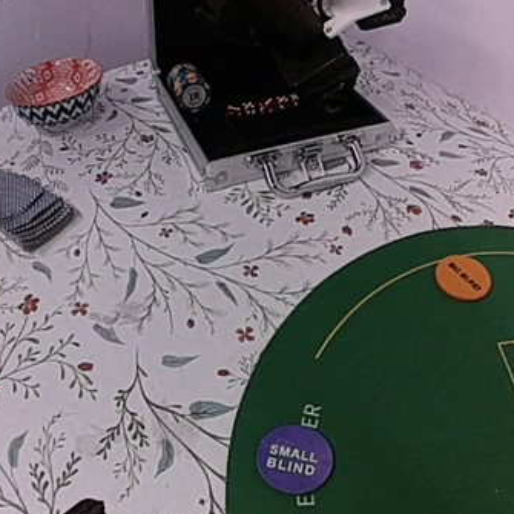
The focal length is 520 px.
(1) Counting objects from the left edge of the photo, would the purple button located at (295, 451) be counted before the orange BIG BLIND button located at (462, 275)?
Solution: Yes.
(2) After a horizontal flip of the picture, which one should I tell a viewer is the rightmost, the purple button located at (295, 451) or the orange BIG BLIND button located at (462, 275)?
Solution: The purple button.
